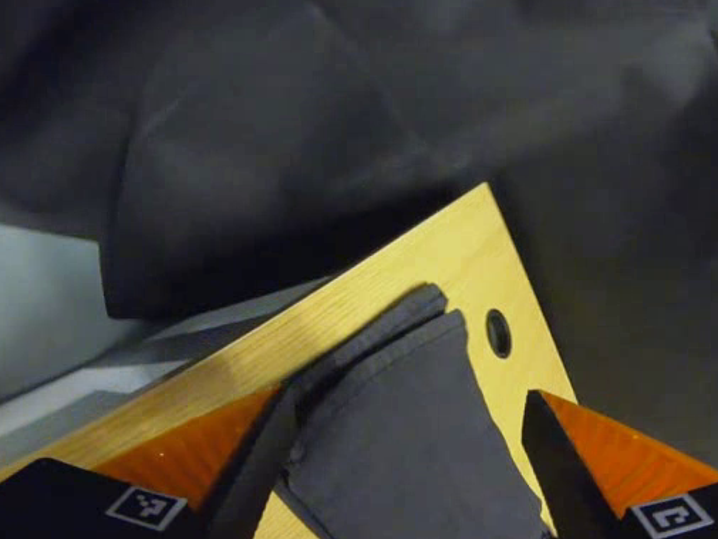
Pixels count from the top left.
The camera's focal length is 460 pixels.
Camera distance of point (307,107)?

Approximately 56 centimetres.

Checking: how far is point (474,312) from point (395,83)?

roughly 34 centimetres

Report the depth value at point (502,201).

60 centimetres or so.

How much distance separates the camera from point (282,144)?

Maybe 60 centimetres.

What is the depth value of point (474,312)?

46 centimetres, roughly.

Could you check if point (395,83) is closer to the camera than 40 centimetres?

no

